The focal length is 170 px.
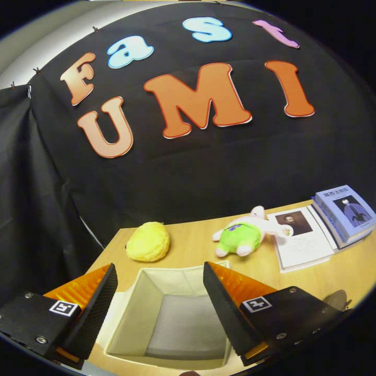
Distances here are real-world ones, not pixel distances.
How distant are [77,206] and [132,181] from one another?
1.553 ft

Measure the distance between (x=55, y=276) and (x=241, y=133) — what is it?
4.214 feet

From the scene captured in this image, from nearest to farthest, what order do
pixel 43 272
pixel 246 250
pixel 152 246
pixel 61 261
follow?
1. pixel 246 250
2. pixel 152 246
3. pixel 43 272
4. pixel 61 261

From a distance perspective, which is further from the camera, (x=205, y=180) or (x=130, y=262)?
(x=205, y=180)

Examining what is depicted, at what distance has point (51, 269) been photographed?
64.0 centimetres

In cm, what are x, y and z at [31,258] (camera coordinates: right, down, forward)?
(-81.2, 43.1, 54.5)

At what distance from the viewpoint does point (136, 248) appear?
1.685 feet

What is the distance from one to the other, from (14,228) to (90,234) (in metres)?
0.553

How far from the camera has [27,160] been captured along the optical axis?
25.38 inches

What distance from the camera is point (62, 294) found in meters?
0.065

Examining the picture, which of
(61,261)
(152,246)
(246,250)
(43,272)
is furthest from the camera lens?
(61,261)

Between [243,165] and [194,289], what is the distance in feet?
1.829

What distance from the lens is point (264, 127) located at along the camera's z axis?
1.963 ft

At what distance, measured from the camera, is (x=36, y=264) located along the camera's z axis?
0.562 metres

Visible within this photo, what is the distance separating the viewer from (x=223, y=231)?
0.489m

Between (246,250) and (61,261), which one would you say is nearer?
(246,250)

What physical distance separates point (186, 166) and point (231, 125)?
0.277 m

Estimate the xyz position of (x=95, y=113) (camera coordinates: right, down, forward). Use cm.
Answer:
(-42.4, -42.1, 66.1)

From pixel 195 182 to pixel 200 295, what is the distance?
0.528 metres

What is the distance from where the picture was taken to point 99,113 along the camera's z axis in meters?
0.660

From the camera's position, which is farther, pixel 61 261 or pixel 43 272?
pixel 61 261

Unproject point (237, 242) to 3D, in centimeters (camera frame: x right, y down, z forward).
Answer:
(13.5, 16.0, 41.6)

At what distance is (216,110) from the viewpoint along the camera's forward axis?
599mm
